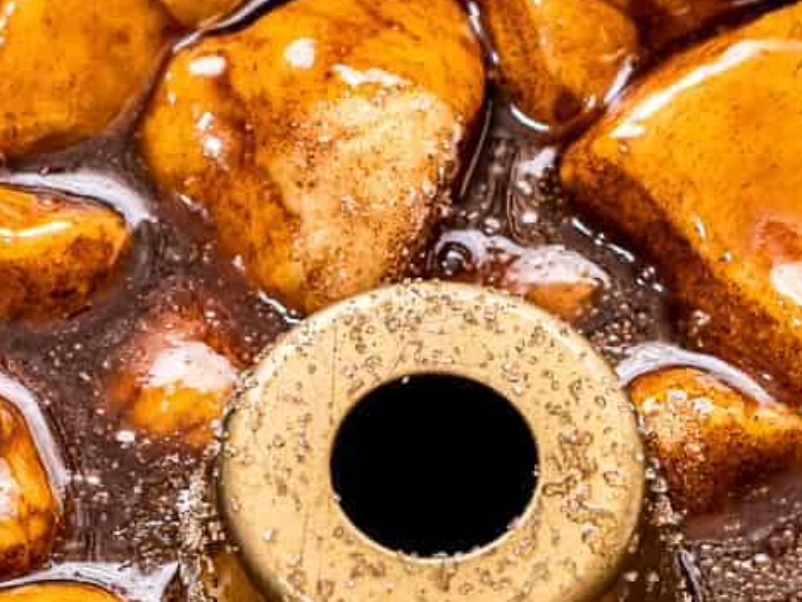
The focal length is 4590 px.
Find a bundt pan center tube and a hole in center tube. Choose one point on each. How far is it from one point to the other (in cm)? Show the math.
Bundt pan center tube: at (433, 568), depth ≈ 53.4 cm
Hole in center tube: at (433, 464), depth ≈ 56.7 cm
Gap across the image ≈ 1.2 cm
Depth gap = 56.7 - 53.4 = 3.3 cm
Straight-line distance = √(gap across the image² + depth gap²) = √(1.2² + 3.3²) = 3.5 cm
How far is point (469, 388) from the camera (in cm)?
55.0
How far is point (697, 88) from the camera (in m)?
0.589
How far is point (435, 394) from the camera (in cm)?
55.3
